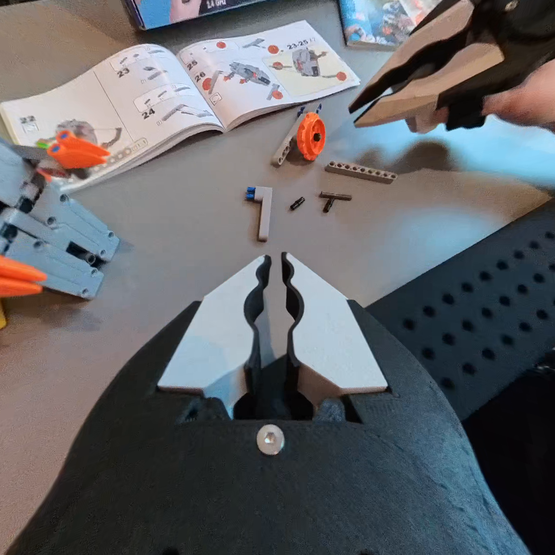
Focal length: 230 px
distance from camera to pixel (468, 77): 17.1 cm
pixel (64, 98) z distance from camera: 23.7 cm
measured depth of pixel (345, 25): 30.9 cm
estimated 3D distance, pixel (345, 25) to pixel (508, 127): 24.5 cm
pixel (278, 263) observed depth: 20.7 cm
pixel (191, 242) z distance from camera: 20.7 cm
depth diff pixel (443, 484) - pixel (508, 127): -23.5 cm
